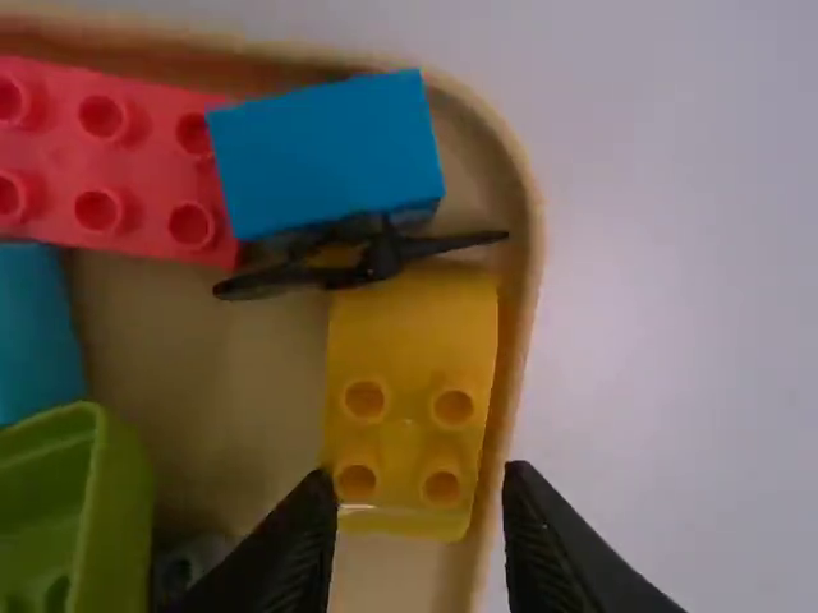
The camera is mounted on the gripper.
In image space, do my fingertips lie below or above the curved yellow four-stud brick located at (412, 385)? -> below
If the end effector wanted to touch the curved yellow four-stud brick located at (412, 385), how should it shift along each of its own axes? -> left 0.2 cm, up 2.0 cm and forward 0.6 cm
